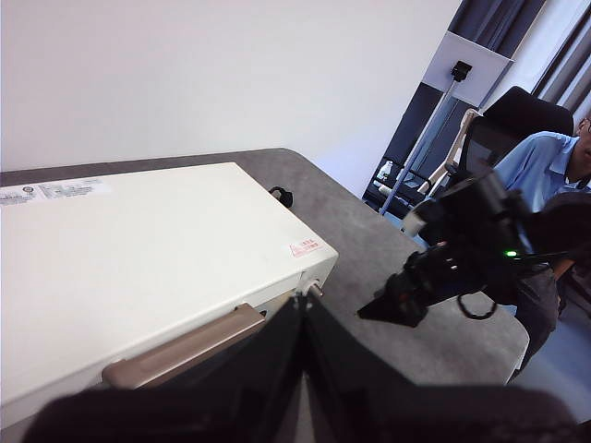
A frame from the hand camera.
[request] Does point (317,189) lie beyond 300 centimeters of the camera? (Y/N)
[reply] N
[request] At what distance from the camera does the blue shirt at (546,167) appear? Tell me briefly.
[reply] From the lens, the blue shirt at (546,167) is about 141.0 centimeters away.
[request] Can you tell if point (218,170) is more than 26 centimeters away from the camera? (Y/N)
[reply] Y
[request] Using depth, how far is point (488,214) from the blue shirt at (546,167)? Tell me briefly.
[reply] Between point (488,214) and the blue shirt at (546,167), the distance is 117.5 centimeters.
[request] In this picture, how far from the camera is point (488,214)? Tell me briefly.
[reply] Measured from the camera, point (488,214) is 43.0 centimeters away.
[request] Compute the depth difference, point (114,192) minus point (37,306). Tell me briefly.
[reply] Behind point (37,306), at a greater camera distance, sits point (114,192), by 13.1 centimeters.
